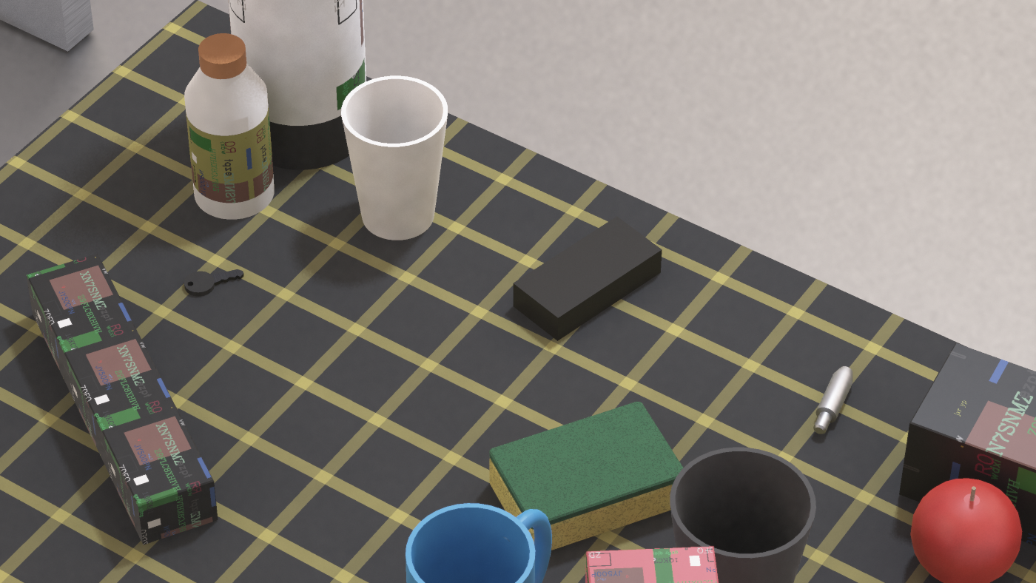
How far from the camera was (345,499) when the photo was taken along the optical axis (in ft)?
5.874

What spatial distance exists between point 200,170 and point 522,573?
43.0 cm

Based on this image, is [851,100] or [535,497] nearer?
[535,497]

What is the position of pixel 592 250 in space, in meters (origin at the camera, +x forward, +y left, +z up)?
(1.913, -0.048, 0.026)

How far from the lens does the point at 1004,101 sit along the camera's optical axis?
2.970m

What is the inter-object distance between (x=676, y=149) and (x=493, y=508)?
4.326 ft

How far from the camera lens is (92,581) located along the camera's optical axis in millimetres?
1744

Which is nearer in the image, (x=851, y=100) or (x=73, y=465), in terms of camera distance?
(x=73, y=465)

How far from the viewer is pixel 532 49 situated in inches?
118.98

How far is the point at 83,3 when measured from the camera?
3.001 m

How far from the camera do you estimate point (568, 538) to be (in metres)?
1.759

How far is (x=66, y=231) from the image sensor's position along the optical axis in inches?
76.88

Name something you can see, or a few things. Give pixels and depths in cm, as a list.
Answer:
- key [208, 281]: 191.6 cm
- block [587, 278]: 189.5 cm

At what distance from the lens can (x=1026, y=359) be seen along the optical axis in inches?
107.01

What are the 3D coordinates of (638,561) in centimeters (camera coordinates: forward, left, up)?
(151.6, -6.2, -13.8)

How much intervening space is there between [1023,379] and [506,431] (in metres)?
0.316

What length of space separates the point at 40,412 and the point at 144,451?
105 mm

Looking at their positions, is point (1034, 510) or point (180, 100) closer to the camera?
point (1034, 510)
